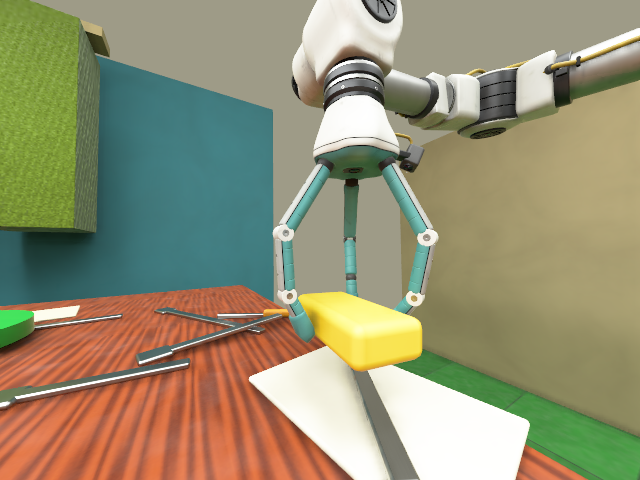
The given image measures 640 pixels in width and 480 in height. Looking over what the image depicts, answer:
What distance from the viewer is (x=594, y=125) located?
123.5 cm

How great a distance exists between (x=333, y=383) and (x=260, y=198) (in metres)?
1.371

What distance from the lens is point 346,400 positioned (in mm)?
215

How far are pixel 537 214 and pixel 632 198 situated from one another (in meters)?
0.353

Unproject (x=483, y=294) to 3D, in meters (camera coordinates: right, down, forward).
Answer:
(1.183, 0.394, 1.680)

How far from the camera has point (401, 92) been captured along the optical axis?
1.104 feet

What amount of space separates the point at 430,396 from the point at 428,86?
41.8cm

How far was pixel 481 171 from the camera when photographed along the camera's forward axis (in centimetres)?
169.8

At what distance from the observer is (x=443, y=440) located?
0.556 ft

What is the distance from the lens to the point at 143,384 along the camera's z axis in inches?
10.05

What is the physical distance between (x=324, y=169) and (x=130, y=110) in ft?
4.838

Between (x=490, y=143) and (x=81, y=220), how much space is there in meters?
2.341

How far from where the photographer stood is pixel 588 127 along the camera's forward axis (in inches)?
49.33

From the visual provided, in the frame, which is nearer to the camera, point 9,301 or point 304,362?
point 304,362

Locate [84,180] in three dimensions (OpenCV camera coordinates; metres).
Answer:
(-0.930, -0.235, 0.917)

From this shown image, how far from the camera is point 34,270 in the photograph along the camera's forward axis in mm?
978

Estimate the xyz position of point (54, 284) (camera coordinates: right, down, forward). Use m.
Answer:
(-1.151, 0.193, 1.006)

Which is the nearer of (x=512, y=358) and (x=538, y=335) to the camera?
(x=538, y=335)

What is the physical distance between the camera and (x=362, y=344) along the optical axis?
143 millimetres

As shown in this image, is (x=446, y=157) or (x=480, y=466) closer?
(x=480, y=466)

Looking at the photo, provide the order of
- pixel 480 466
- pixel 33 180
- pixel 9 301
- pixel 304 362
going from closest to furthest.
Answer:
pixel 480 466
pixel 304 362
pixel 33 180
pixel 9 301

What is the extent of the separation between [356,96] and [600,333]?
1.855 m

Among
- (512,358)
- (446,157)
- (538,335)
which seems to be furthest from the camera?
(446,157)
